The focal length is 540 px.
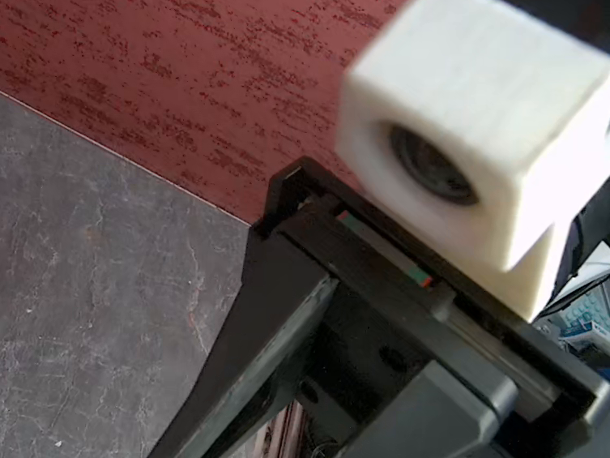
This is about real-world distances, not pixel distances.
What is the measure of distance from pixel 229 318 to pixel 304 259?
2.5cm

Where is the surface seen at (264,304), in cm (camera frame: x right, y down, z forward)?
(-1.2, 1.9, 14.5)

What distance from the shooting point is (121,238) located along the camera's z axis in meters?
0.644

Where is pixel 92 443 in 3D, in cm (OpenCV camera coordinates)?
(-20.0, 18.8, 46.9)

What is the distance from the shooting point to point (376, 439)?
0.129 metres

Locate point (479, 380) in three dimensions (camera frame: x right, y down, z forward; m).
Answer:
(0.041, 0.036, 0.140)

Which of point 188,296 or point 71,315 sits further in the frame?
point 188,296

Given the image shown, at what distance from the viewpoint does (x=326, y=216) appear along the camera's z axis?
0.535 feet

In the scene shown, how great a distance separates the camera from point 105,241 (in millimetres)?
629

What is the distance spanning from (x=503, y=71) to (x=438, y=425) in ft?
0.265

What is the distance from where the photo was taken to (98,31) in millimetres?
704

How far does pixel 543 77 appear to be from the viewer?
7.8 cm

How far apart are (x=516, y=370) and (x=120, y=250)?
0.557m

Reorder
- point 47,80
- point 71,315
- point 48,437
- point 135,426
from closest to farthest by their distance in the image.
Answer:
point 48,437
point 135,426
point 71,315
point 47,80

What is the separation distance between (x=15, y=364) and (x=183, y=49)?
16.57 inches

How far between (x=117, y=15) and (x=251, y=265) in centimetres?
63.1

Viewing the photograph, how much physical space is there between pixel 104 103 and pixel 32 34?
0.405ft

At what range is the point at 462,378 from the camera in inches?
5.50

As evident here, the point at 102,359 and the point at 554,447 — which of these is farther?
the point at 102,359

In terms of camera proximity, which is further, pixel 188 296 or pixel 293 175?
pixel 188 296

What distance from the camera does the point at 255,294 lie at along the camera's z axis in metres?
0.146

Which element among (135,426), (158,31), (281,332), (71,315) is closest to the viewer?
(281,332)

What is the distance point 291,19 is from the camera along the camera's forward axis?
0.672 m
